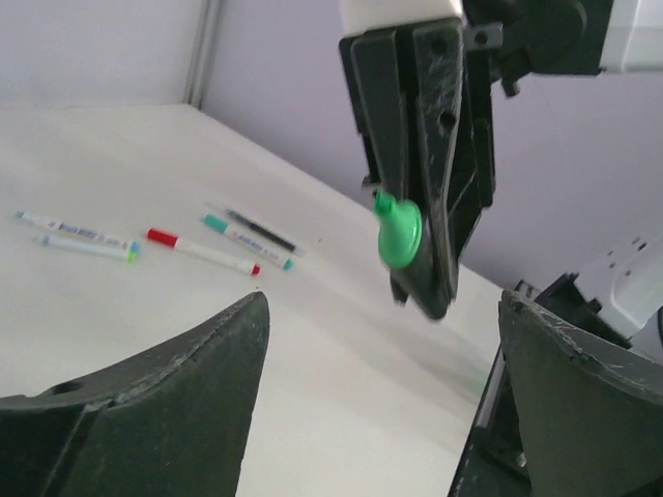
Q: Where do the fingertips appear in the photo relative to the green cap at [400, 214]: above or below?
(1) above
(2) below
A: (2)
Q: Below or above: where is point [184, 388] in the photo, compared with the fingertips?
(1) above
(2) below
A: (2)
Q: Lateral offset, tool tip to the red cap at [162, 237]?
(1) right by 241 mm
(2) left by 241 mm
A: (2)
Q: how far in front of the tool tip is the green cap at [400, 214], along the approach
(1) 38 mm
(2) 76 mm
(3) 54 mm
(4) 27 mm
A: (4)
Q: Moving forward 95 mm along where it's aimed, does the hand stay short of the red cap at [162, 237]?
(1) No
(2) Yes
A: (2)
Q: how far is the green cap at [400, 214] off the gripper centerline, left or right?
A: right by 6 mm
